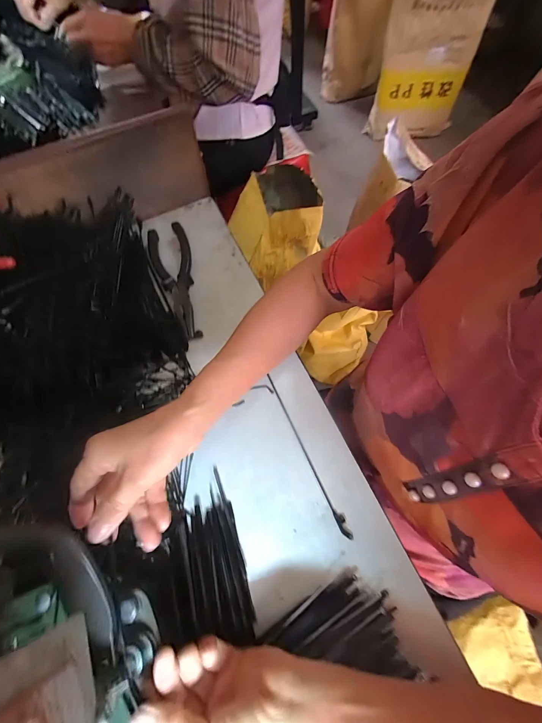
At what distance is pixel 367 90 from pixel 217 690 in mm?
2449

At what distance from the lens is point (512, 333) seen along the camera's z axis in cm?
17.1

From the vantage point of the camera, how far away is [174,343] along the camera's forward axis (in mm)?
374

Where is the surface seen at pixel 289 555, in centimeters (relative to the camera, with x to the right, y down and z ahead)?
(1.8, 18.3, 28.2)

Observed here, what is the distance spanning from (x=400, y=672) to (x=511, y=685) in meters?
0.415

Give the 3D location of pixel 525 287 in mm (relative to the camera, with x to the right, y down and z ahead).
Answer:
(141, -40, 165)

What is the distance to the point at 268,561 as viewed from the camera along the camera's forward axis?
28.0 cm

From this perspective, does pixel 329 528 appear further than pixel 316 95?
No

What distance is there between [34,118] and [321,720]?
0.865 meters

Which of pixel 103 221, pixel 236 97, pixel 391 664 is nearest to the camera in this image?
pixel 391 664

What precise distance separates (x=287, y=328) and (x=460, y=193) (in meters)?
0.171

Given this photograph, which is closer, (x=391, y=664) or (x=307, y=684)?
(x=307, y=684)

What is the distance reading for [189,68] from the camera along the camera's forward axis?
573 millimetres

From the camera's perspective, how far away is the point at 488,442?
7.62 inches

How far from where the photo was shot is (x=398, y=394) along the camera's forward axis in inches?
9.69

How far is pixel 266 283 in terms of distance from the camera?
583 mm

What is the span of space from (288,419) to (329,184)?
4.782 feet

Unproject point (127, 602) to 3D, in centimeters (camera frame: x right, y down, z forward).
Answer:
(-11.4, 19.3, 24.1)

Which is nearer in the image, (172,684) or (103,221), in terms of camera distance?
(172,684)

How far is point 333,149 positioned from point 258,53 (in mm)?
1253

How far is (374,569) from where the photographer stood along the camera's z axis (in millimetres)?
273

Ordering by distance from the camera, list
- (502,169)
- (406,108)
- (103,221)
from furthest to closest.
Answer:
(406,108) → (103,221) → (502,169)

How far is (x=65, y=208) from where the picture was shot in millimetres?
412
